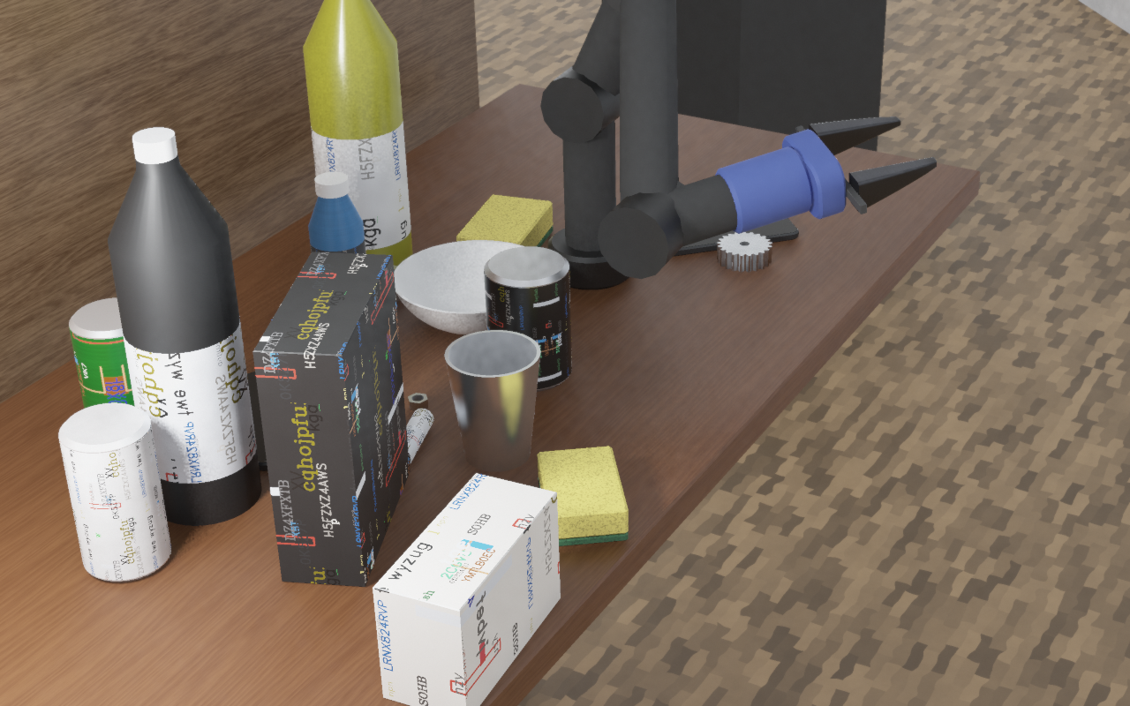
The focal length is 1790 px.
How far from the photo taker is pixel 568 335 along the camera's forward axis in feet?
5.126

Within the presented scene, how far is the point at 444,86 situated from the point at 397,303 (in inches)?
22.06

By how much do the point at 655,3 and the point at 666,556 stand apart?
60.48 inches

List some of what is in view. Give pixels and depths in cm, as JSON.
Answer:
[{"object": "box", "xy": [468, 594], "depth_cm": 116.0}, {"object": "bottle", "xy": [184, 337], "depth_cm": 131.9}]

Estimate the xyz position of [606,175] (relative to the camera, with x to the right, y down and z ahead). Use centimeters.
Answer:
(3.9, -16.9, 169.4)

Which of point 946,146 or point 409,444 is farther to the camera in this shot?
point 946,146

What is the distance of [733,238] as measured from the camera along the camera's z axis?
1.782 m

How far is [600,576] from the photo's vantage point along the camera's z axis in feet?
4.361

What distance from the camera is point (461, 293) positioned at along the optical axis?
1.721 m

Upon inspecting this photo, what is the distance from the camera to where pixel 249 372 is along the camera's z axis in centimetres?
160.9

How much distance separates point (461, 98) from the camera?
224.3cm

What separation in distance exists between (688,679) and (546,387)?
1.218 m

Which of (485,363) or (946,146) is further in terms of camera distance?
(946,146)

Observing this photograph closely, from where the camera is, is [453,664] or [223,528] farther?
[223,528]

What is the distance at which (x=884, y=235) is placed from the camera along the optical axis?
182.2 centimetres

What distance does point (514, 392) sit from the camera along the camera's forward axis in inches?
55.67

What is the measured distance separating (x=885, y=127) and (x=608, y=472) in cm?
41.9

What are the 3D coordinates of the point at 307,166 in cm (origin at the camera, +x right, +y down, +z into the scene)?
(-28.8, -20.9, 199.8)
